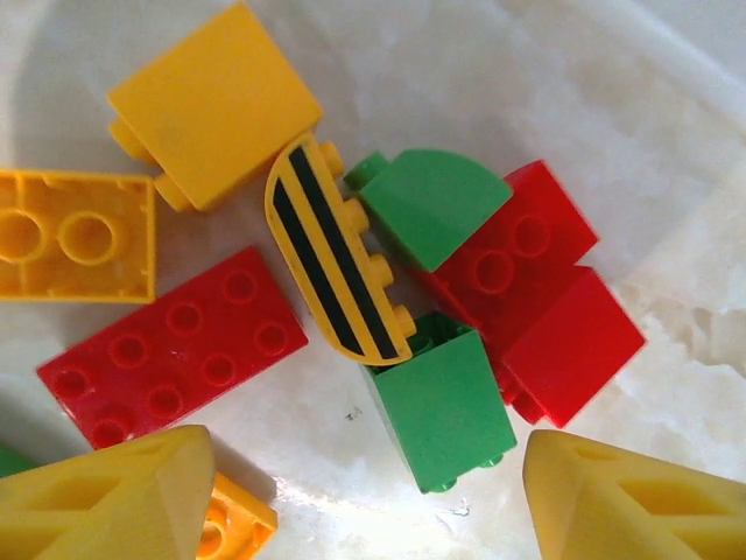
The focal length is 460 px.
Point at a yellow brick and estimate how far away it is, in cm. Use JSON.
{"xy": [216, 107], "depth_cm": 10.6}
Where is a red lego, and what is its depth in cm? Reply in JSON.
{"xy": [171, 356], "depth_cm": 12.1}
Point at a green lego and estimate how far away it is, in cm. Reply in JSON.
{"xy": [431, 191], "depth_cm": 11.9}
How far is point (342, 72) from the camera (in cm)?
14.1
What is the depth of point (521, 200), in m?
0.13
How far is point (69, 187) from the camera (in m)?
0.11
